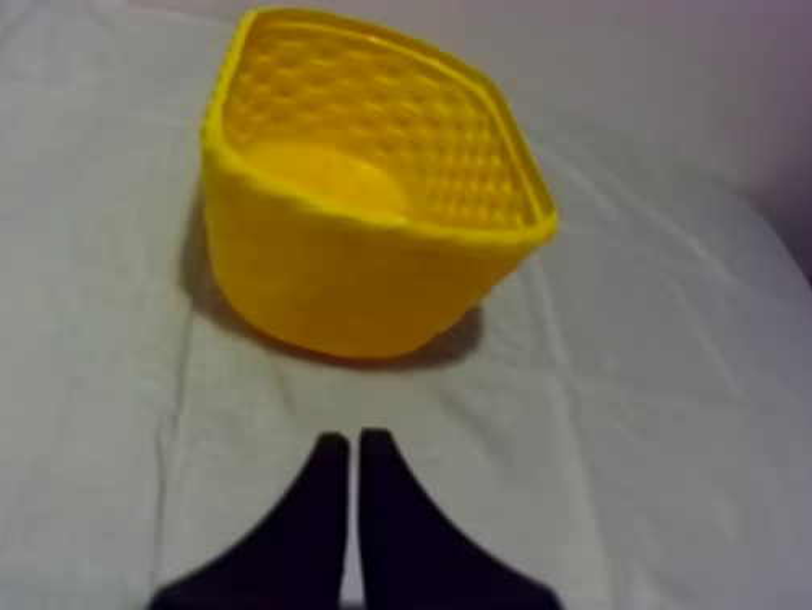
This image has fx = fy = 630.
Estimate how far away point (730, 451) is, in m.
0.394
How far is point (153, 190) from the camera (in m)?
0.380
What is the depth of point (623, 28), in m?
0.592
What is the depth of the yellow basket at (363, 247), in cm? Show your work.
Physical size ≈ 15.4 cm
Opposite edges: (202, 140), (530, 250)
Size in pixels = sqrt((530 - 202)^2 + (250 - 140)^2) = 346 px
Depth = focal length * physical size / size in pixels = 630 * 15.4 / 346 = 28.0 cm
